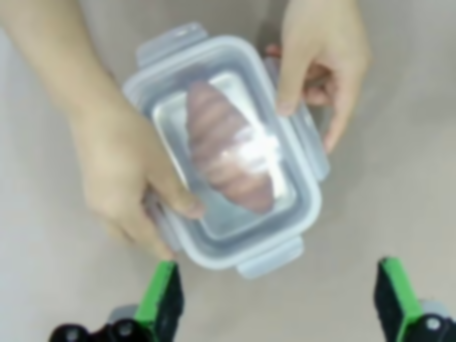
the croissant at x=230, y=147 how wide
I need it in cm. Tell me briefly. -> Around 6.1 cm across.
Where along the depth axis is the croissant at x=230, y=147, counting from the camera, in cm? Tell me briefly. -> Somewhere near 32.8 cm.
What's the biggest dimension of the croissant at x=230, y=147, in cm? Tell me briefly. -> Maybe 13.0 cm.
